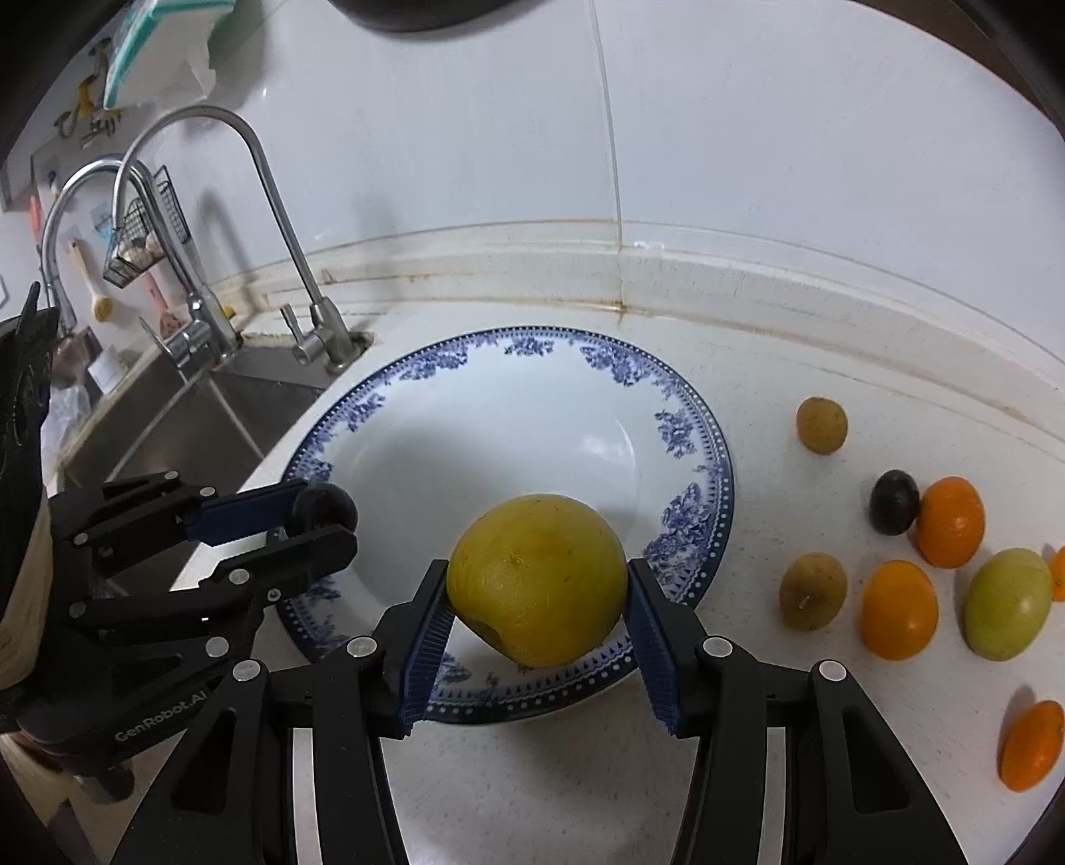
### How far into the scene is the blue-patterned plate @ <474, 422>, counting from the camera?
20.9 centimeters

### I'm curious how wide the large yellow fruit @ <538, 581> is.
4.6 centimeters

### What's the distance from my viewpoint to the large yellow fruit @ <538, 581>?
9.3 centimeters

